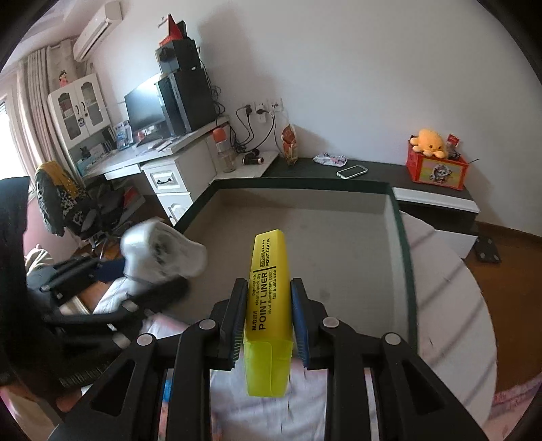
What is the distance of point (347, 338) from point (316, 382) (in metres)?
0.123

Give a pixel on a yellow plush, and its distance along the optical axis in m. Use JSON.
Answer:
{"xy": [428, 143], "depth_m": 0.699}

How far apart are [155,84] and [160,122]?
469 millimetres

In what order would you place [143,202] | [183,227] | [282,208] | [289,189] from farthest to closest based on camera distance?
[143,202] → [282,208] → [289,189] → [183,227]

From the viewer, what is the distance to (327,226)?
0.285 metres

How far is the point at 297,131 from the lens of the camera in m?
1.110

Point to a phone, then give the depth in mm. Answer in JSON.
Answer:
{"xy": [352, 171], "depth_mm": 989}

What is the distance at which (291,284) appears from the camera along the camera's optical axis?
0.109 metres

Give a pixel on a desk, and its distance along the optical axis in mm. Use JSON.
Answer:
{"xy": [162, 159], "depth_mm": 903}

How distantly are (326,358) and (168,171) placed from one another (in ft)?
3.514

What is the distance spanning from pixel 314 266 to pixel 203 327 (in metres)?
0.184

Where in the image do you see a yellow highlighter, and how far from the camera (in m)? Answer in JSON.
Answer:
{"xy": [267, 299], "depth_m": 0.101}

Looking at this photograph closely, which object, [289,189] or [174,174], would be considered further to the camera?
[174,174]

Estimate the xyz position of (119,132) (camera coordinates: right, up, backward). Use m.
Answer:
(-1.455, 0.987, -1.505)

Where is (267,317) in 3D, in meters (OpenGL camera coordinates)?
(0.000, -0.040, -0.093)

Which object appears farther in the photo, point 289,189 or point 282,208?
point 282,208

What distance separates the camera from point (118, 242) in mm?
1612

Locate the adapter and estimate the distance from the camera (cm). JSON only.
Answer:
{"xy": [159, 250], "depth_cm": 11.9}

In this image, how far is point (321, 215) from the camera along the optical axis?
304mm

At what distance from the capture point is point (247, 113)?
1.119m

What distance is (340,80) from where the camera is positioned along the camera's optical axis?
32.31 inches

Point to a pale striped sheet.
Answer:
(451, 292)

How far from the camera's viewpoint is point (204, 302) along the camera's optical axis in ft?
0.741
